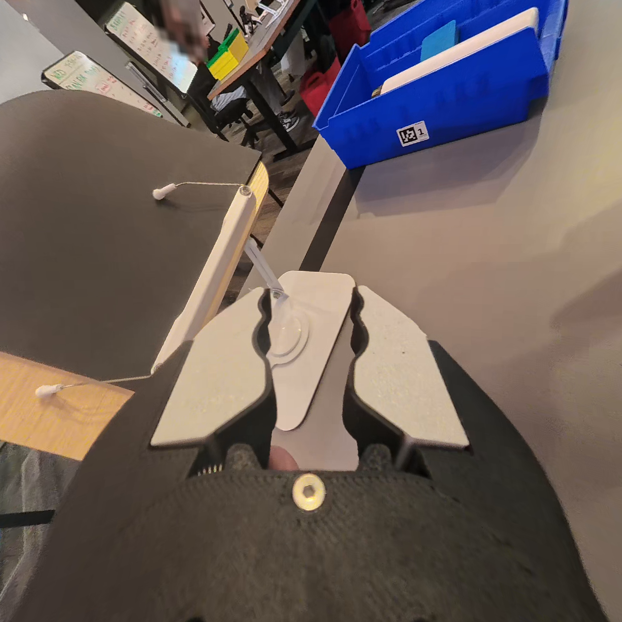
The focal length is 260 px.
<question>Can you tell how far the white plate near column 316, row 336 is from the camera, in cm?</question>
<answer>~35.9 cm</answer>
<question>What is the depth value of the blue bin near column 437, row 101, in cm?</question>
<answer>~33.1 cm</answer>
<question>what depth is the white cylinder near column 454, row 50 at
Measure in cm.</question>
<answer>~34.6 cm</answer>
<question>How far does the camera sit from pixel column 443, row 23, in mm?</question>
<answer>~406 mm</answer>
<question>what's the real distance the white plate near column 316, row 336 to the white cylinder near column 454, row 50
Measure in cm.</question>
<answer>~42.2 cm</answer>
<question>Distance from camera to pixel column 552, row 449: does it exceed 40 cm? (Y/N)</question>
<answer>N</answer>
